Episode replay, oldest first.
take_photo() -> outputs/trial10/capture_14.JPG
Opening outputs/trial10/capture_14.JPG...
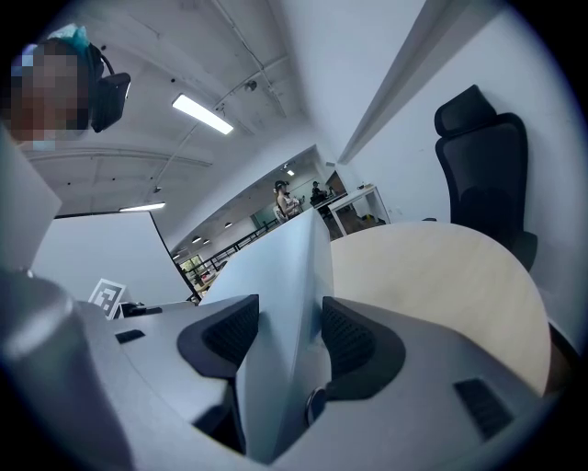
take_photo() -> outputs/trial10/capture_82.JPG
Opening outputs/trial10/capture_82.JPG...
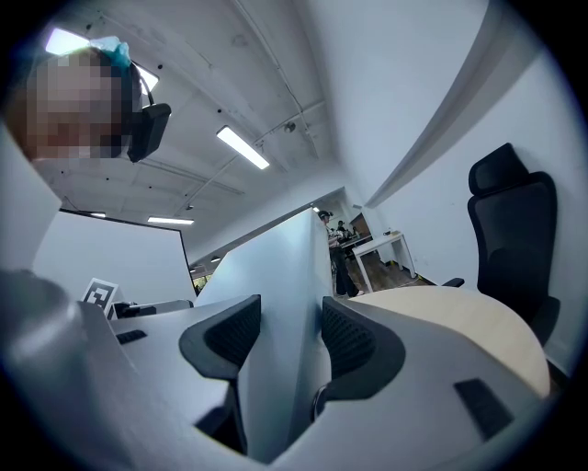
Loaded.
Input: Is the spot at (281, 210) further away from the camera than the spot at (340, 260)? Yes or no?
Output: Yes
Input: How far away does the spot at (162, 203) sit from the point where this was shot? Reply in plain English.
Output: 3.15 m.
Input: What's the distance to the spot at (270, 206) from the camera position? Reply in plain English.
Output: I'd estimate 3.83 m.
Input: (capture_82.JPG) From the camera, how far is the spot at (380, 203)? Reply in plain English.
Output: 2.21 m or so.
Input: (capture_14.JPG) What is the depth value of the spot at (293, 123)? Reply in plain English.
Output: 2.85 m.
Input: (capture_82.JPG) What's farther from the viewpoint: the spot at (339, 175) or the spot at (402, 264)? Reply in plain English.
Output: the spot at (339, 175)
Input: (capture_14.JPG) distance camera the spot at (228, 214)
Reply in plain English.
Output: 4.96 m.
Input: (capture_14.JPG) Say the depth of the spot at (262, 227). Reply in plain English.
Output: 4.93 m, roughly.
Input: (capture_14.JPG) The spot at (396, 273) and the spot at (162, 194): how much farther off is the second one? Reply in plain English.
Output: About 3.21 m.
